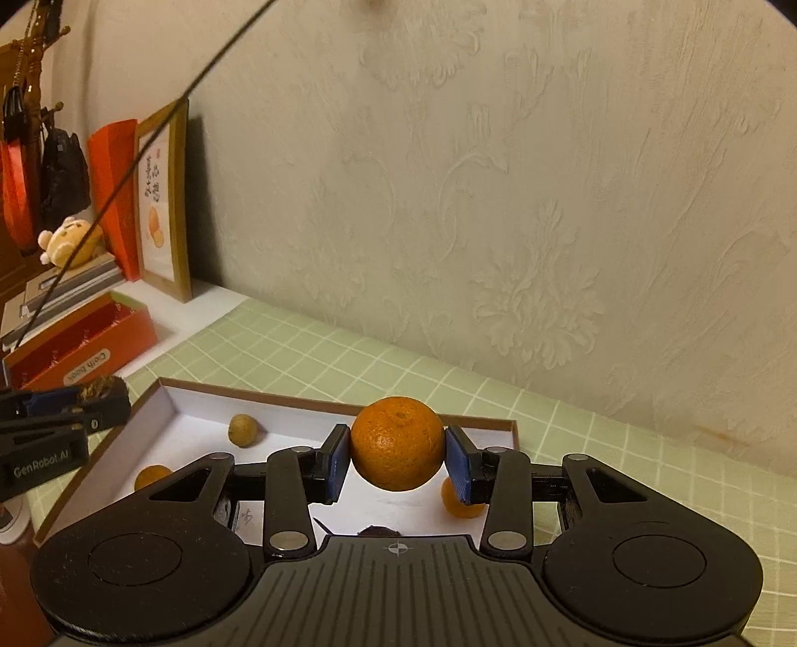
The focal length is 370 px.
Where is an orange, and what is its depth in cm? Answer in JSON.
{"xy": [397, 446], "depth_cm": 12.7}
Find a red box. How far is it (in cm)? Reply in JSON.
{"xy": [103, 335], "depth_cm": 37.4}
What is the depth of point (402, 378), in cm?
37.6
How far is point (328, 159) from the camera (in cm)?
38.8
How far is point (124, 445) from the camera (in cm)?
26.4
